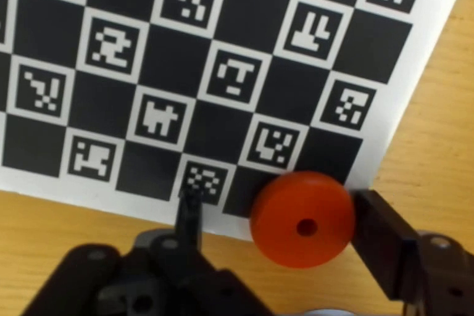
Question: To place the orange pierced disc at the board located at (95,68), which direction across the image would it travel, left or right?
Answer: Left.

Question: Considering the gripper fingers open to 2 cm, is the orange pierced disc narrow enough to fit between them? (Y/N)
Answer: N.

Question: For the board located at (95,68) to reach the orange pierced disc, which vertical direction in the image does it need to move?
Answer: Down.

